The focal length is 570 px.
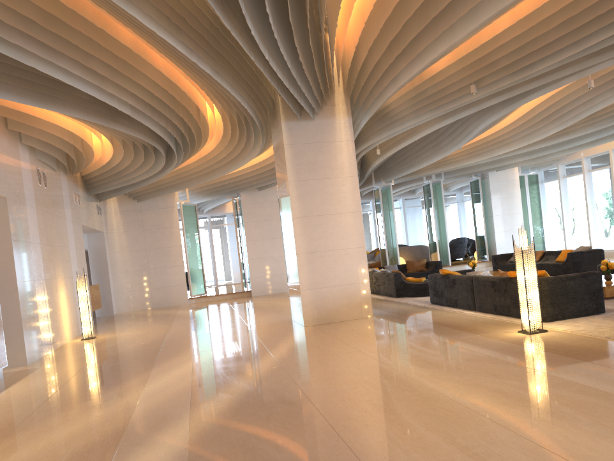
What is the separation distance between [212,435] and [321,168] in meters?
6.40

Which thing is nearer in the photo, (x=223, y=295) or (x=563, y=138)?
(x=563, y=138)

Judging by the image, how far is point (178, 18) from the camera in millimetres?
5913

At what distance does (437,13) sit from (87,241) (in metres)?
14.5

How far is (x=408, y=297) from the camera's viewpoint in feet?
41.4

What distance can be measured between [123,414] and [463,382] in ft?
9.86

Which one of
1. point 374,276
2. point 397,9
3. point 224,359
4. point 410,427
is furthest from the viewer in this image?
point 374,276

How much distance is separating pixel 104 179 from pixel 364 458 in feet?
44.2

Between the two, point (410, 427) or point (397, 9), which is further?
point (397, 9)

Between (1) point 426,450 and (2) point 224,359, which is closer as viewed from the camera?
(1) point 426,450

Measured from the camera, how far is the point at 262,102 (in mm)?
9662

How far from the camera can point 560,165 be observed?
68.0ft

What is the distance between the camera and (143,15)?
213 inches

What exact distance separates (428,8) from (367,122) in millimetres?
5911

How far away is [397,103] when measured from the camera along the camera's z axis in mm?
10793

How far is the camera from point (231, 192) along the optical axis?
1935cm

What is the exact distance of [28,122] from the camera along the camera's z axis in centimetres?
959

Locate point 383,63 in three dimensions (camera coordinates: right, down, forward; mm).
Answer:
(1074, -2336, 8061)

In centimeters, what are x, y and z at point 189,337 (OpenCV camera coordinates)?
(-208, 189, 1002)

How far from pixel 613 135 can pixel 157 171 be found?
40.7 ft

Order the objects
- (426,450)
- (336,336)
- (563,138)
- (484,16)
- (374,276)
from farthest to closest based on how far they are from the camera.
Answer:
(563,138) > (374,276) > (336,336) > (484,16) > (426,450)

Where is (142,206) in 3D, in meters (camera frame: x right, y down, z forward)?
(-5.38, -0.77, 18.84)

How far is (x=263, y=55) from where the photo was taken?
7.12 meters
